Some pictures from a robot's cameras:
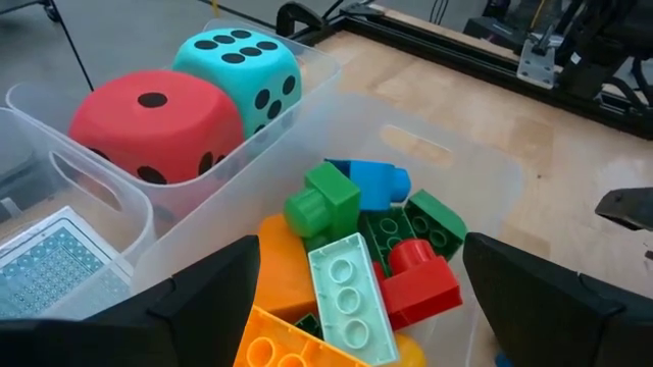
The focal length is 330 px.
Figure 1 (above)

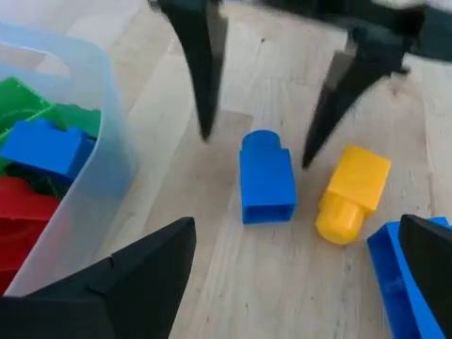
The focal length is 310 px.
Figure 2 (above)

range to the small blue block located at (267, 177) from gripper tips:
8.2 centimetres
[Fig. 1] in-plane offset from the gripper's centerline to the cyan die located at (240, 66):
Left 7.4 centimetres; up 5.6 centimetres
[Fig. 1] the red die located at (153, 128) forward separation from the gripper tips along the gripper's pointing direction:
8.6 centimetres
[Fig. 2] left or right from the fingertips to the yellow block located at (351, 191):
Right
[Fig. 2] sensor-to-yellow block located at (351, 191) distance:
18.8 centimetres
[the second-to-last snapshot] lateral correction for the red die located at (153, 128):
Left
